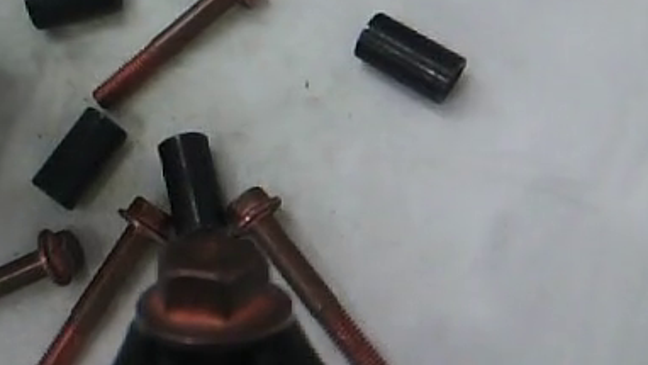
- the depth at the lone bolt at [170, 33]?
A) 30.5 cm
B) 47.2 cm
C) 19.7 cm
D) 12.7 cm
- A
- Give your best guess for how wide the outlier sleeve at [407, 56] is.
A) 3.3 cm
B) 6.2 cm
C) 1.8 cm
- C
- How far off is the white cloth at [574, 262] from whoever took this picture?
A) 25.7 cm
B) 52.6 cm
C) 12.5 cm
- A
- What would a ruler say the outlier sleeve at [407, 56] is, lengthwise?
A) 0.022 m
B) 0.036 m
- B
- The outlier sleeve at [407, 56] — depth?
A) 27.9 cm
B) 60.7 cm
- A
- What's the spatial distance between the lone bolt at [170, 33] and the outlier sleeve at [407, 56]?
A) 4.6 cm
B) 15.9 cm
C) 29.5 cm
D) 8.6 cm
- D
